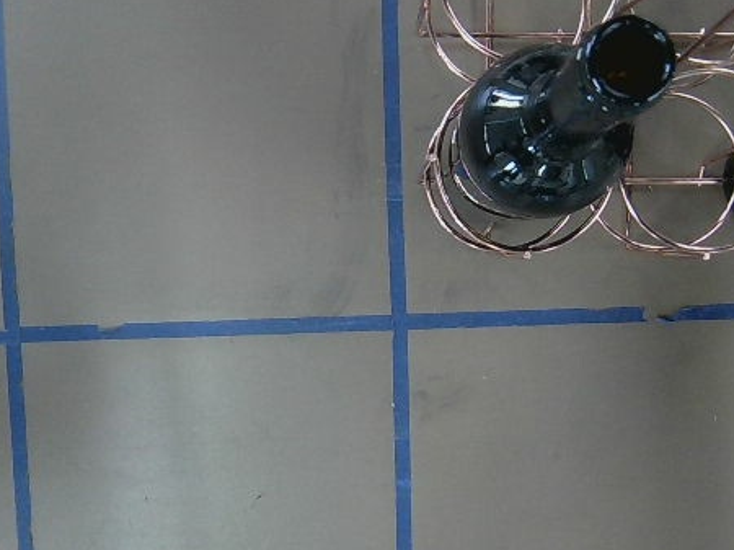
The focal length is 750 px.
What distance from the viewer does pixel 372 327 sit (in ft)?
1.555

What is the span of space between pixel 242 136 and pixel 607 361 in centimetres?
26.8

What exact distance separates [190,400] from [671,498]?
1.028 ft

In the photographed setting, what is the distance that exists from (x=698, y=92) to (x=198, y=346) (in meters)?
0.350

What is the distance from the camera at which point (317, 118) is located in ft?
1.540

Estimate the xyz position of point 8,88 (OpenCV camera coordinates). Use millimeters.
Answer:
(-221, -115, 471)

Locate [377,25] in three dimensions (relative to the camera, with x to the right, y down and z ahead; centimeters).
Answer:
(0.7, -15.3, 46.7)

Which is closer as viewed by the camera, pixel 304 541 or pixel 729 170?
pixel 729 170

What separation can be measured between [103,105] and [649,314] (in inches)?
14.33

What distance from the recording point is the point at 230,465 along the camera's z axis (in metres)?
0.479

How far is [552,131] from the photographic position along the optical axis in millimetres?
272

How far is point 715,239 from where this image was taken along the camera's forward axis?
0.468 metres

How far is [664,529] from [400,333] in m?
0.212

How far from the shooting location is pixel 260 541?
48.1cm

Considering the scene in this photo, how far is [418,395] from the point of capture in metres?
0.475

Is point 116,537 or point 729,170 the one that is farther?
point 116,537

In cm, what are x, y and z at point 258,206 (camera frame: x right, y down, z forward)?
(-6.8, -4.3, 47.2)

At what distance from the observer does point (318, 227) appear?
472mm

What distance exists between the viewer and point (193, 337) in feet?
1.561

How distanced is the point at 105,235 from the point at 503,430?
0.279 metres
